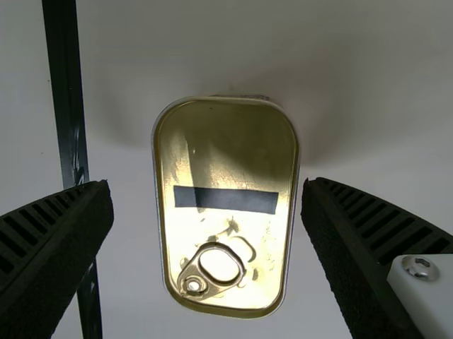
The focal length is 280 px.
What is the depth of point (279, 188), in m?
0.110
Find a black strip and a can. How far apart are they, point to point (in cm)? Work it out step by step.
Black strip: at (249, 200), depth ≈ 11.3 cm
Can: at (225, 151), depth ≈ 10.7 cm
Offset in the image plane ≈ 2.2 cm
Depth offset = 11.3 - 10.7 = 0.6 cm
Distance = sqrt(offset in the image plane^2 + depth offset^2) = sqrt(2.2^2 + 0.6^2) = 2.3 cm
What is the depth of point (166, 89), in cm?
14.8
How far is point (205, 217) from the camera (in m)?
0.119
